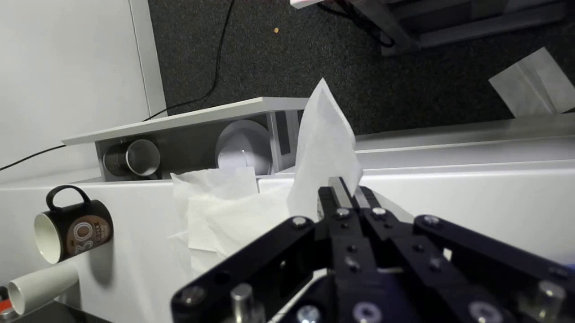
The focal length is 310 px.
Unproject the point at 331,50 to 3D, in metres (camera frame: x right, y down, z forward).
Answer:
(0.193, -0.442, 1.225)

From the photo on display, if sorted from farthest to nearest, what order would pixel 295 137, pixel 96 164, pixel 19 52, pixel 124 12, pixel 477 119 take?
1. pixel 124 12
2. pixel 96 164
3. pixel 19 52
4. pixel 477 119
5. pixel 295 137

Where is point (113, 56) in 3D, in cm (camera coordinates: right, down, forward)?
(-82.7, -51.4, 150.6)

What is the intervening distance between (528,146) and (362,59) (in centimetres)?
87.4

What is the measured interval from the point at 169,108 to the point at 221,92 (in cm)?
39.0

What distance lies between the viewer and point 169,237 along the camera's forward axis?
487mm

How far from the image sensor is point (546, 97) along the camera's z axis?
3.024ft

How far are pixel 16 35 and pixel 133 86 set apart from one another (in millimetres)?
508

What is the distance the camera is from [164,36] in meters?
1.68

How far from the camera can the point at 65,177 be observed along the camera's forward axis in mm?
1246

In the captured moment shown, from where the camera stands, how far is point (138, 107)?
1627 millimetres

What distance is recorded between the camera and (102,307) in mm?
638

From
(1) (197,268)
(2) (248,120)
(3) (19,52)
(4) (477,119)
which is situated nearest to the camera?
(1) (197,268)

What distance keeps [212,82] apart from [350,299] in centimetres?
158.9

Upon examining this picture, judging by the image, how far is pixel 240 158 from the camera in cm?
58.4

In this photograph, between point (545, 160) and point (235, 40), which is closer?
point (545, 160)

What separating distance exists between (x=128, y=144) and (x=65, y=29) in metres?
0.97

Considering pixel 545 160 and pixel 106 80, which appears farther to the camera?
pixel 106 80

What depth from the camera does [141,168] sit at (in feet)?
2.42

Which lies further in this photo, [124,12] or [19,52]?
[124,12]

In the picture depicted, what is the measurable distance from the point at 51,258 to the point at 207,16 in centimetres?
132.5

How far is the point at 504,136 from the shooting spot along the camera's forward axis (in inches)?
19.79

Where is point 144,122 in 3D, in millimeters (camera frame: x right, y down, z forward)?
(-259, -72, 574)
